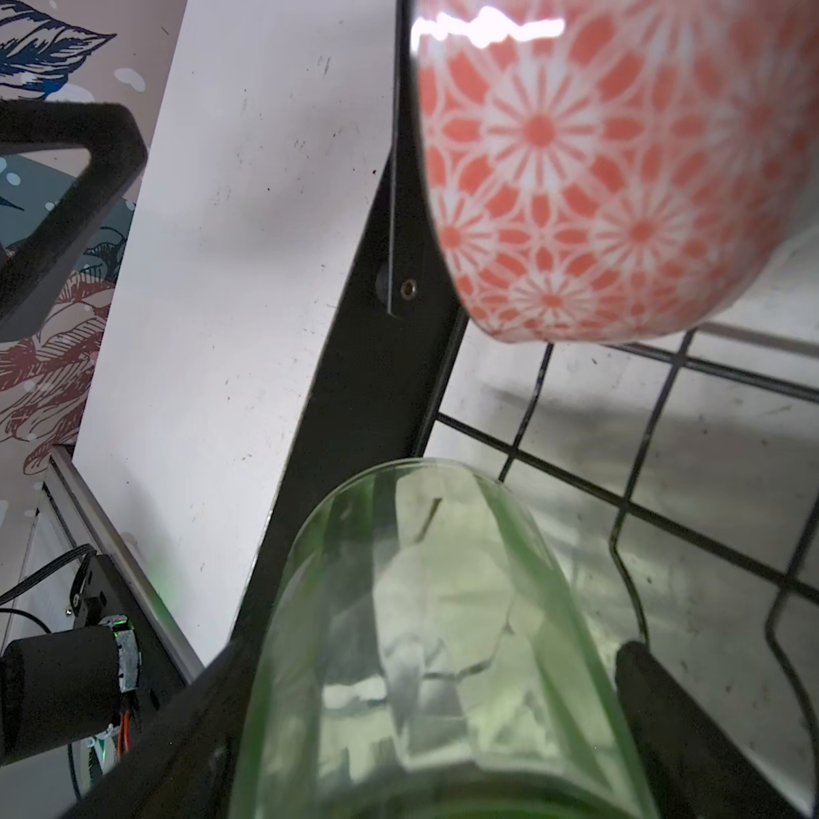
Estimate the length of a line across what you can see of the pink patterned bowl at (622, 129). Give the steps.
Real span ≈ 4.8 cm
Edge pixels: (425, 171), (807, 171)
Span in pixels = 807 - 425 = 382 px
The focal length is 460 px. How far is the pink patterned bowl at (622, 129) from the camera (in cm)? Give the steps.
Depth = focal length · real span / span in pixels = 460 · 4.8 / 382 = 5.8 cm
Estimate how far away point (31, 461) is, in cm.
51.3
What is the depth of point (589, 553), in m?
0.14
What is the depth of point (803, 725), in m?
0.11
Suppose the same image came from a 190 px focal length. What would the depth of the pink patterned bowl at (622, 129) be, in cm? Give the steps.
Depth = focal length · real span / span in pixels = 190 · 4.8 / 382 = 2.4 cm
